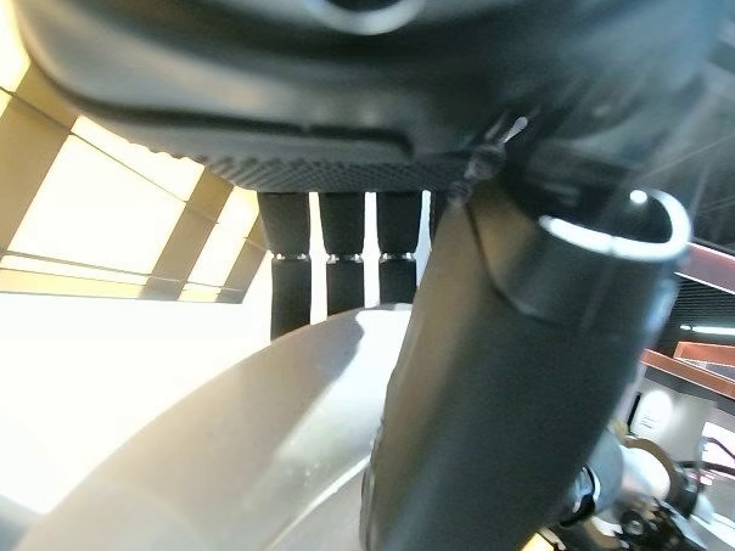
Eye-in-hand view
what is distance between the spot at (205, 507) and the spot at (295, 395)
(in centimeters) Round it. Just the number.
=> 3
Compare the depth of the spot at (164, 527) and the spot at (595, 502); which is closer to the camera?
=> spot at (164, 527)
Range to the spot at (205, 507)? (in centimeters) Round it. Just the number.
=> 8
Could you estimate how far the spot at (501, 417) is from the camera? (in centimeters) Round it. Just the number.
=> 6
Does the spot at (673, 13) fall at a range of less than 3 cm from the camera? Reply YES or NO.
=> NO
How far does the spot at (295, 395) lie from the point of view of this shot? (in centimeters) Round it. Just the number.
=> 9
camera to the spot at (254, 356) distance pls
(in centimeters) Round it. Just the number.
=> 10
